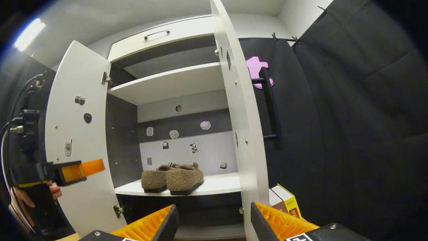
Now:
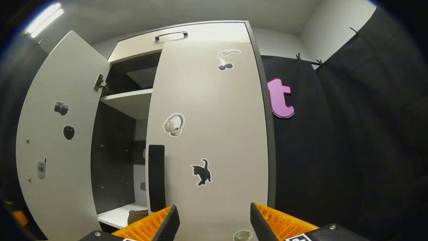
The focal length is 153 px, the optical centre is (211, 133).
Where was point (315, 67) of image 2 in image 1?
[291, 43]
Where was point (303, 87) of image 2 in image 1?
[280, 61]
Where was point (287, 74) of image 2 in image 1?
[265, 52]
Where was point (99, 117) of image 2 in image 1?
[108, 105]
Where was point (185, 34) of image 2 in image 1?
[168, 32]
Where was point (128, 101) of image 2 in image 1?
[129, 91]
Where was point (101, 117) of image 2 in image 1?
[109, 105]
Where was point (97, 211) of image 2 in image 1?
[114, 185]
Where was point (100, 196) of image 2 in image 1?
[115, 172]
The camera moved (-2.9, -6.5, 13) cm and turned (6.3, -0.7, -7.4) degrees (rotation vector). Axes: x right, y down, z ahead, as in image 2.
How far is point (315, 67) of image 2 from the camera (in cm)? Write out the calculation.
Match in image 1: (291, 43)
Lens distortion: too large to triangulate
Depth by eye: about 88.6 cm
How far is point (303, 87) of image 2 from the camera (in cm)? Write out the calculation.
Match in image 1: (280, 61)
Lens distortion: too large to triangulate
Depth by eye: about 81.5 cm
